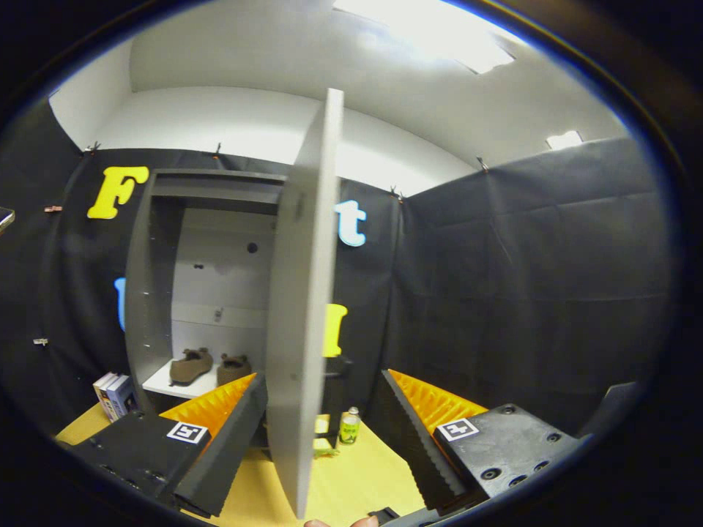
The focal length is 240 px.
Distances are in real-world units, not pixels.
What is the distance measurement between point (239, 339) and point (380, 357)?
0.73 metres

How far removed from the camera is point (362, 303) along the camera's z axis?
44.16 inches

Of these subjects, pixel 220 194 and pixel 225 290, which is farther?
pixel 225 290

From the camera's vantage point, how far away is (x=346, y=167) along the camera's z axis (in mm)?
1254

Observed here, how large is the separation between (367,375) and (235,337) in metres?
0.72

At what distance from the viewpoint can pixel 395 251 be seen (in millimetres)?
1248

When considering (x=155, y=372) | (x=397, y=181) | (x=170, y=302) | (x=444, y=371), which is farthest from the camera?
(x=397, y=181)

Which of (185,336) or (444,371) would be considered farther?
(444,371)

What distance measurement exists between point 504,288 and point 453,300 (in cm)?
25.2

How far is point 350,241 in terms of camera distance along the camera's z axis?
1.14m

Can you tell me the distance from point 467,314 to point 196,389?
990 millimetres

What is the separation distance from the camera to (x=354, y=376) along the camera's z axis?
1056 mm

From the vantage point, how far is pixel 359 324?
110.2 cm

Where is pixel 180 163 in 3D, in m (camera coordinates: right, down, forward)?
(-0.772, -0.554, 0.816)

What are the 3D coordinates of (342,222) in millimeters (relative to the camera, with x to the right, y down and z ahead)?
(-41, -223, 1134)

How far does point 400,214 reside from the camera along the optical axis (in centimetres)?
130.4

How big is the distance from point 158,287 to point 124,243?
1.488ft

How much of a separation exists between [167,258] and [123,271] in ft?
1.23

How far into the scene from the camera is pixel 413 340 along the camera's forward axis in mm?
1090

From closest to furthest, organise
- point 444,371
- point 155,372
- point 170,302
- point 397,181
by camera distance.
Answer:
1. point 155,372
2. point 170,302
3. point 444,371
4. point 397,181

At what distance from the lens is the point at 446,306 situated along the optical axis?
99.0cm

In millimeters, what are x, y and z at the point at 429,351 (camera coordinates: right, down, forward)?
(372, 460, 1005)

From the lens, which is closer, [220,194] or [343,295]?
[220,194]
